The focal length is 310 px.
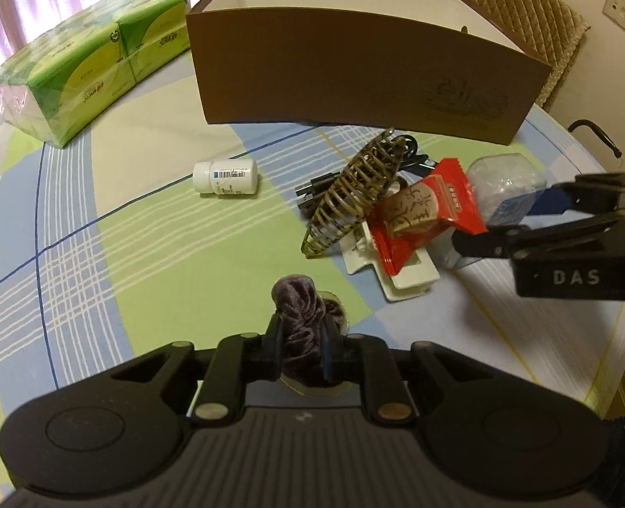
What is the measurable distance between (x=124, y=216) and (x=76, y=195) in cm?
7.3

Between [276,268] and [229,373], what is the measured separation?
0.135 m

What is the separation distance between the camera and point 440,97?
25.3 cm

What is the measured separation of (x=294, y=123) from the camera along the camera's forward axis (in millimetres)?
285

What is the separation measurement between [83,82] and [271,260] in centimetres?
29.3

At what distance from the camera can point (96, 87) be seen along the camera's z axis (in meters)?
0.253

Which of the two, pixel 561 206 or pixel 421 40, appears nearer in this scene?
pixel 561 206

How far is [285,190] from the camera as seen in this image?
24.3 cm

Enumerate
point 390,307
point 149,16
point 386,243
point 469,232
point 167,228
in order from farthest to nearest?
point 149,16, point 167,228, point 390,307, point 386,243, point 469,232

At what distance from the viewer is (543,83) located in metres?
0.215

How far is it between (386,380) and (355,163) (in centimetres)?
11.8

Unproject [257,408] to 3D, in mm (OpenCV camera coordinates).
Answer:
(-12, 34, 61)

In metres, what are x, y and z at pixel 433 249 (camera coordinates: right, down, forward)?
(0.089, -0.003, 0.218)

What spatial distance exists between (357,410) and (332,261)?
155 mm

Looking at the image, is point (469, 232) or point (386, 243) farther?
point (386, 243)

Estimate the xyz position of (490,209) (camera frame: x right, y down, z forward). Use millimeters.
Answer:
(98, -24, 150)

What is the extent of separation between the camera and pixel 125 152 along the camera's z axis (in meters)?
0.256

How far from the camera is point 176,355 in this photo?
86 mm

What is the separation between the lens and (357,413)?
0.197 ft

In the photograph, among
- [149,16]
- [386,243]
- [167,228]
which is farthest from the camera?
[149,16]

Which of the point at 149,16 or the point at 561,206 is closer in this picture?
the point at 561,206

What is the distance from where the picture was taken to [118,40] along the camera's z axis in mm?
246

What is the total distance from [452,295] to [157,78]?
0.415 m
